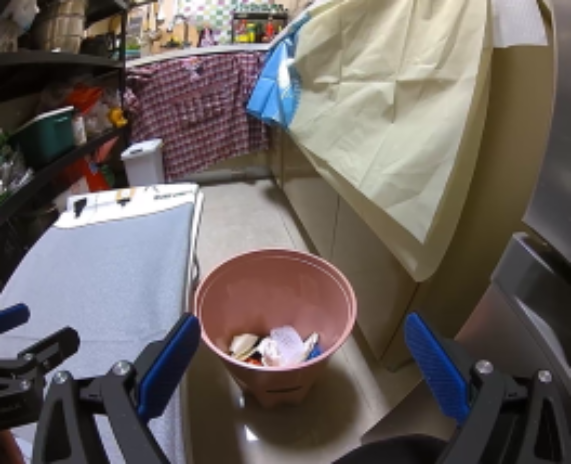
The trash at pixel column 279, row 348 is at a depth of 0.486m.
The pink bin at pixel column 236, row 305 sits 0.484m from the camera.
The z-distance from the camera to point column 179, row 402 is 0.191m.
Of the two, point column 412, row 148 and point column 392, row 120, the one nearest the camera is point column 412, row 148.
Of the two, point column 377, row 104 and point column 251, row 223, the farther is point column 251, row 223.
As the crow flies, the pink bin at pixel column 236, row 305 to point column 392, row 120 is 0.422m.
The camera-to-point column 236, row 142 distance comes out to 1.339m.
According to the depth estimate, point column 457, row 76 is 0.156m from the camera.
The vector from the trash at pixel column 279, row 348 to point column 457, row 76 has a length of 0.532m.
